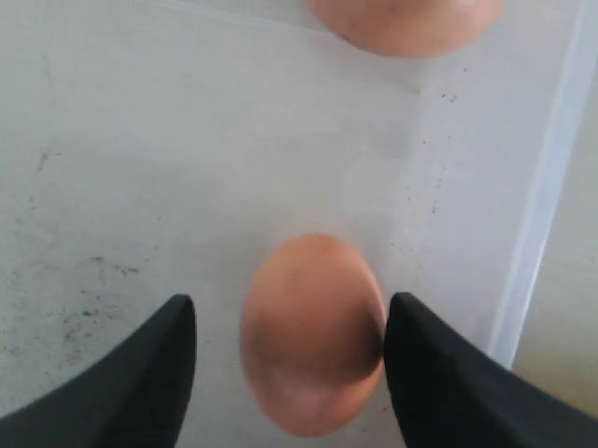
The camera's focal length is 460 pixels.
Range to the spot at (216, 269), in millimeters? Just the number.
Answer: 159
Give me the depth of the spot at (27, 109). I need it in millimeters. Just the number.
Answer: 159
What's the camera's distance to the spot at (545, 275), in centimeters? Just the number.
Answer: 15.3
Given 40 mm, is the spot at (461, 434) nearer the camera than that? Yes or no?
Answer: no
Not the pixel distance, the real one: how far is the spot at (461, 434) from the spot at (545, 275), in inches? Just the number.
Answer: 4.2
